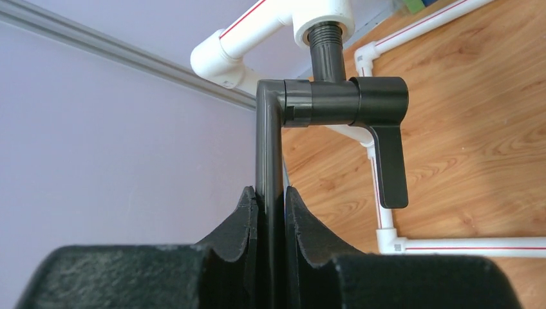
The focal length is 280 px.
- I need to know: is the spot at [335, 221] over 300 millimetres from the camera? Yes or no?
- yes
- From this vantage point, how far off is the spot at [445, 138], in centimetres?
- around 45.7 centimetres
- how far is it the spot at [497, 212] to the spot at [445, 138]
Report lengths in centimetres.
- around 13.3 centimetres
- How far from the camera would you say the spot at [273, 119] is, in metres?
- around 0.139 metres
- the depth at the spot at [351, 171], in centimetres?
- around 56.9 centimetres
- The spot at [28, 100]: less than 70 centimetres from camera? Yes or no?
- yes
